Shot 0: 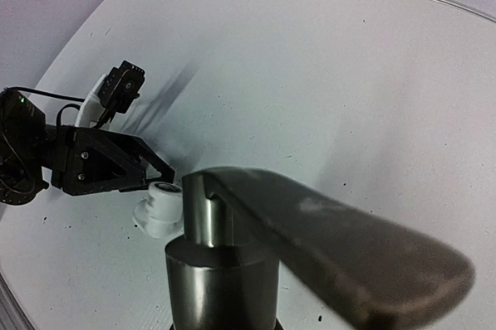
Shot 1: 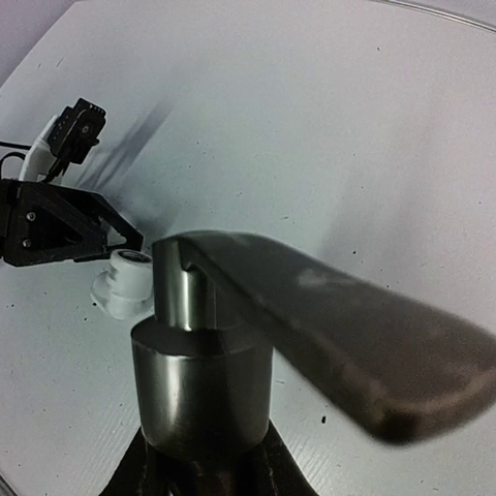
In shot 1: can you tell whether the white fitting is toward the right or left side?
Left.
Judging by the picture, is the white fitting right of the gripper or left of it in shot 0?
Left.
